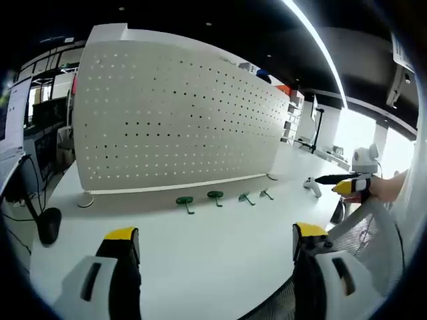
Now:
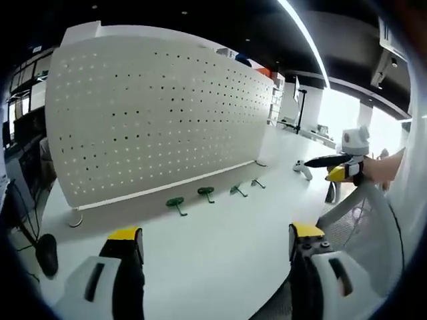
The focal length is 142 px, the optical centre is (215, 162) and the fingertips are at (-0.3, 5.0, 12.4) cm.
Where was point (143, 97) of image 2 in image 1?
[166, 100]
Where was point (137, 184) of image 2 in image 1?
[151, 179]
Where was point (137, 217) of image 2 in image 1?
[145, 209]
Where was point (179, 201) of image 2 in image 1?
[189, 200]
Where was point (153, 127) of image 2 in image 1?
[173, 128]
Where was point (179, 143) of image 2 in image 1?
[195, 146]
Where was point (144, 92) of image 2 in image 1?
[167, 95]
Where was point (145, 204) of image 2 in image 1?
[156, 199]
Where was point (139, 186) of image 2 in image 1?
[152, 181]
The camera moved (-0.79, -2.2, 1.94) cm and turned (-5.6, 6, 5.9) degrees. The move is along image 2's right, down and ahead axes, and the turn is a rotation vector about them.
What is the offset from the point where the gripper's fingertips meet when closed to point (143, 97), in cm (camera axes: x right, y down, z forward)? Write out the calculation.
Same point in image 1: (166, 100)
Lens distortion: too large to triangulate
Depth by eye ≈ 23.7 cm
Right of the camera ≈ -14.4 cm
Down from the camera ≈ -13.2 cm
From the fingertips = (right, down, depth) - fingertips = (-14.4, -13.2, 23.7) - (-0.3, 5.0, 12.4) = (-14.1, -18.2, 11.3) cm
Between the fingers? no
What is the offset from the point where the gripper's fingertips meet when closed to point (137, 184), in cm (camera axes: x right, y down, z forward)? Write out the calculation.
Same point in image 1: (151, 179)
Lens distortion: large, but it mostly cancels out here
With the camera's turn undone = (151, 179) rotated by (5.6, -6, -5.9) degrees = (134, 173)
Parallax in y = 173 - 184 = -11 px
Pixels from centre = 173 - 162 = 11 px
Depth = (focal length * move down - pixels from centre * move ahead) / parallax = (142 * (-2.2) - 11 * 1.94) / (-11) = (-312.4 - 21.34) / (-11) = -333.74 / (-11) = 30.3 cm
Right of the camera ≈ -18.8 cm
Down from the camera ≈ 5.2 cm
From the fingertips = (right, down, depth) - fingertips = (-18.8, 5.2, 30.3) - (-0.3, 5.0, 12.4) = (-18.5, 0.2, 17.9) cm
Between the fingers? no
